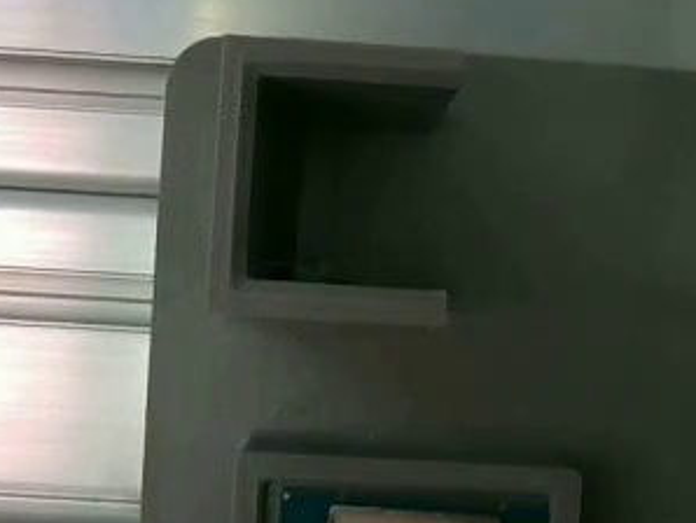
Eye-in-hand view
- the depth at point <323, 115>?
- 155 mm
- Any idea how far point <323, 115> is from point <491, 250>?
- 38 mm
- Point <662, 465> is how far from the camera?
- 165 mm
